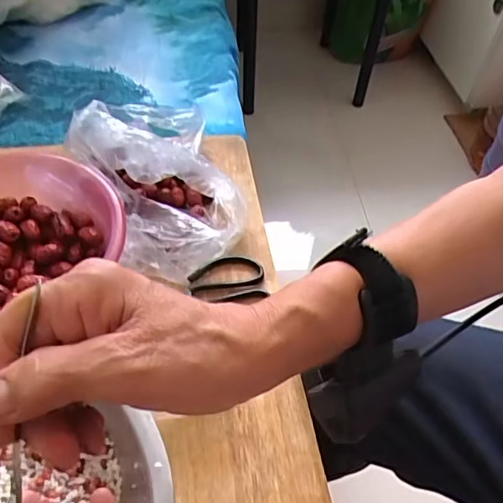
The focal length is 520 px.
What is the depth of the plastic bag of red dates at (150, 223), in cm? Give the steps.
Edge pixels: (96, 100), (184, 284)
Actual span ≈ 22.9 cm
Span in pixels = √((184 - 96)² + (284 - 100)²) = 204 px
Depth = focal length · actual span / span in pixels = 520 · 22.9 / 204 = 58.4 cm
